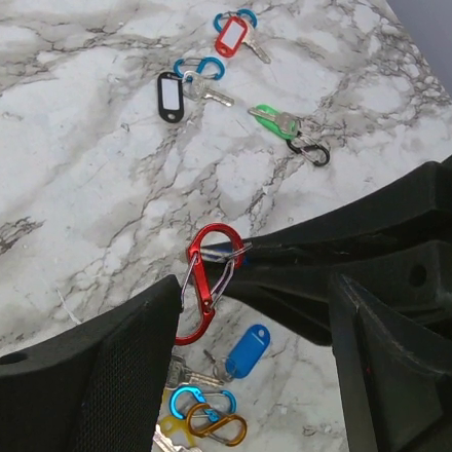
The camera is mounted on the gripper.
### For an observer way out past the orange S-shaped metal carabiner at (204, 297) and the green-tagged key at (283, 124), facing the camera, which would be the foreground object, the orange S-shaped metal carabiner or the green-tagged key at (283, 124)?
the green-tagged key

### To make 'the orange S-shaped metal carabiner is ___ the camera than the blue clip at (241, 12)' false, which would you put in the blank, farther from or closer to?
farther from

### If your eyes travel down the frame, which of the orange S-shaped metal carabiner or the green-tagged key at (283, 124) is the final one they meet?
the orange S-shaped metal carabiner

